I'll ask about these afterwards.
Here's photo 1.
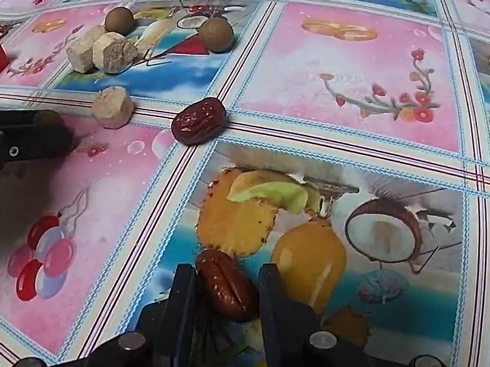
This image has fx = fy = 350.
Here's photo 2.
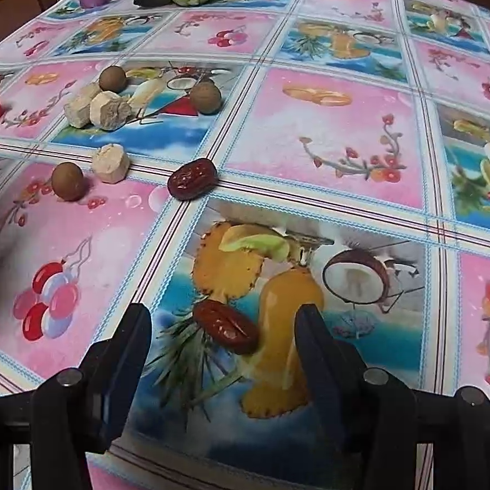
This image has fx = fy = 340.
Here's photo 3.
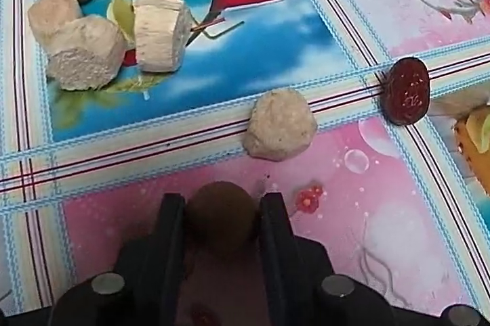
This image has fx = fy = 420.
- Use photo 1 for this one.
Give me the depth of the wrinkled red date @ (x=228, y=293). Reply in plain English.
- The wrinkled red date @ (x=228, y=293) sits about 12 centimetres away.
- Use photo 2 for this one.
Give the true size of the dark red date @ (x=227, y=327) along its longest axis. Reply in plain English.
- Best guess, 3 centimetres.
